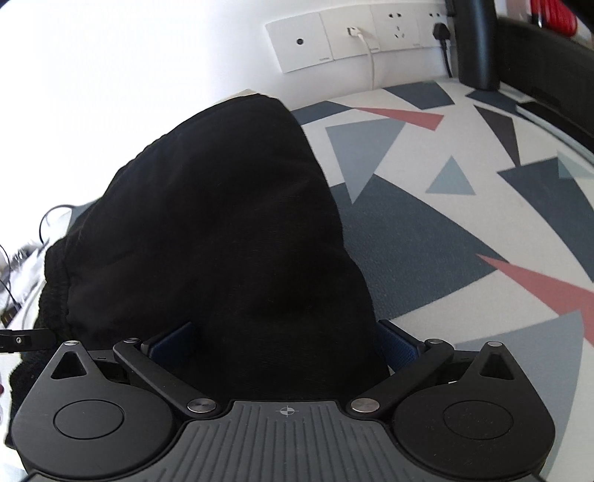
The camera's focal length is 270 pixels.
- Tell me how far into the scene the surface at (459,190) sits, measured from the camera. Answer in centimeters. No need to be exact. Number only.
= 20
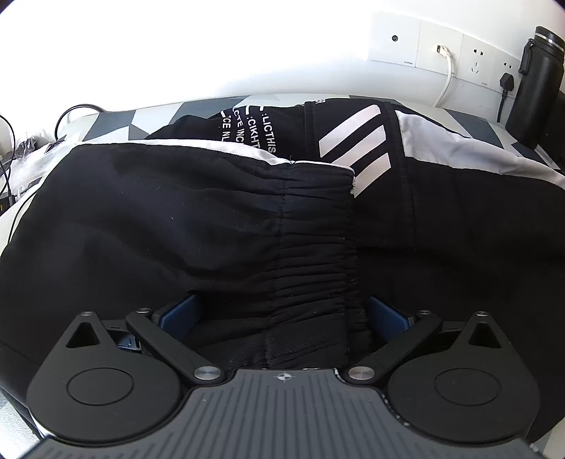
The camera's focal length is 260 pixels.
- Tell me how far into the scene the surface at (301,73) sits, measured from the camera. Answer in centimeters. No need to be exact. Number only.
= 36
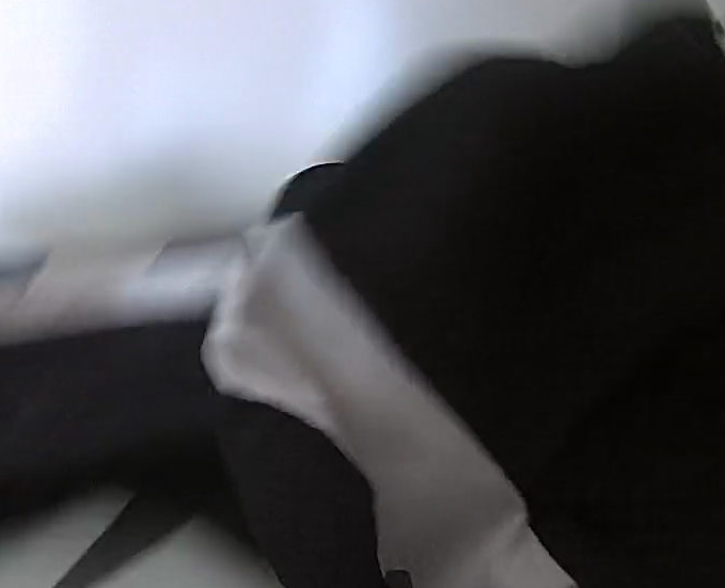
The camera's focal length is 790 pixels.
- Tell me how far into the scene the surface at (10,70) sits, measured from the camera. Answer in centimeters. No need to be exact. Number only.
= 44
